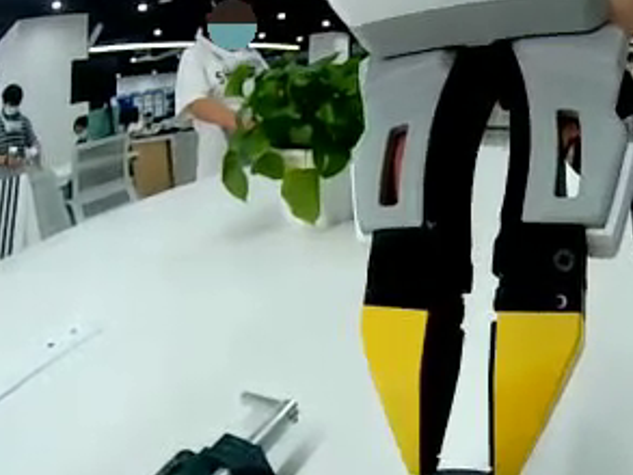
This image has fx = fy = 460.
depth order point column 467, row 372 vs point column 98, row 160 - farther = point column 98, row 160
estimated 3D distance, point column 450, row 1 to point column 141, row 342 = 0.438 meters
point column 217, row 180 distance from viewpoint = 1.407 meters
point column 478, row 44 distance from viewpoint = 0.123 meters
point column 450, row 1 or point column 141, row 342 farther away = point column 141, row 342
